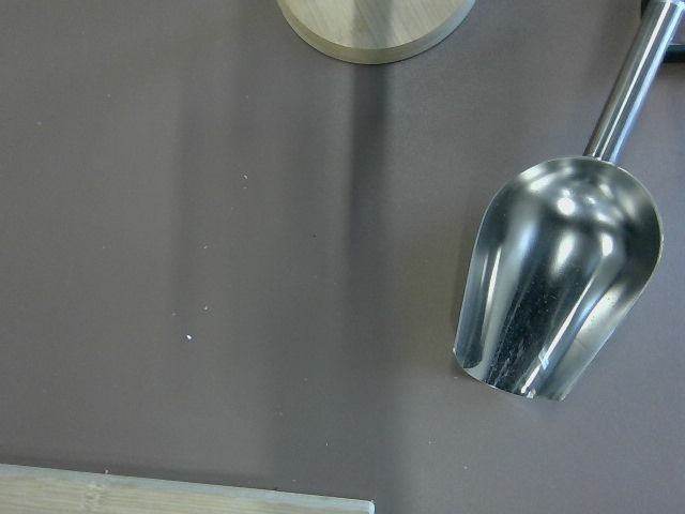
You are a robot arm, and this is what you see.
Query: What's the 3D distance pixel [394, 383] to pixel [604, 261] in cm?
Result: 15
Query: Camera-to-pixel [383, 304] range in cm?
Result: 33
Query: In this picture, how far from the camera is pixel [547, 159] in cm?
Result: 33
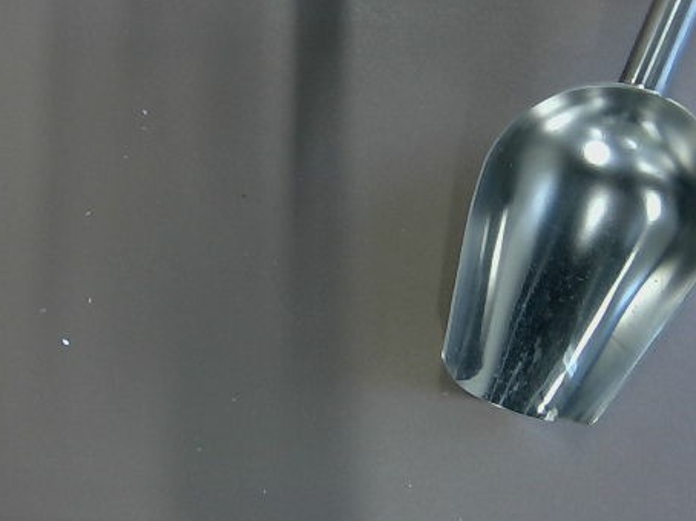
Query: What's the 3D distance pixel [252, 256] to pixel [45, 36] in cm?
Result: 16
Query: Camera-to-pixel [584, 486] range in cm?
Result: 33
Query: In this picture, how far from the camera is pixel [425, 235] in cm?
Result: 34
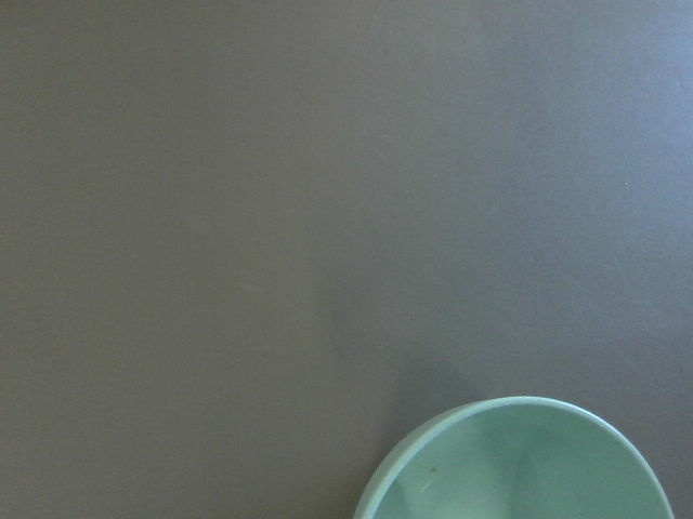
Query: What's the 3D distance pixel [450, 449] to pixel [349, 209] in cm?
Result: 12
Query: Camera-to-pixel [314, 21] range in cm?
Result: 26
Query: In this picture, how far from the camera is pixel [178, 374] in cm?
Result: 22
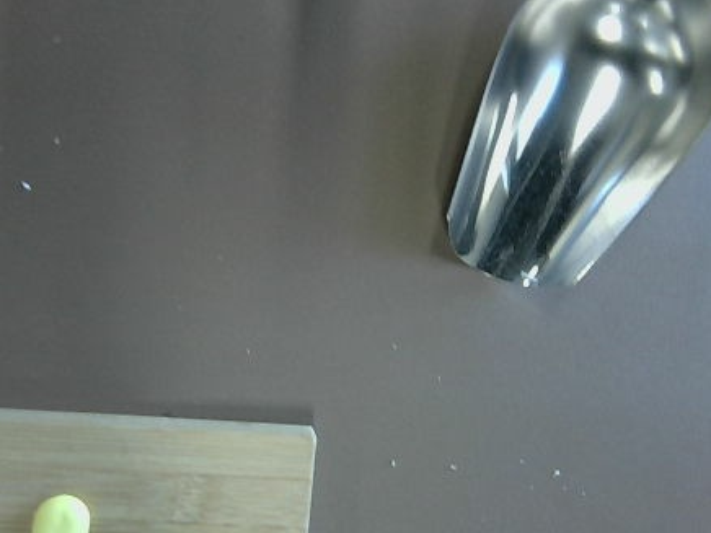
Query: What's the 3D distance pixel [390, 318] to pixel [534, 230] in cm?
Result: 8
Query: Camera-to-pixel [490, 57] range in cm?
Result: 35
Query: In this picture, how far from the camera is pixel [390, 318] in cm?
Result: 35
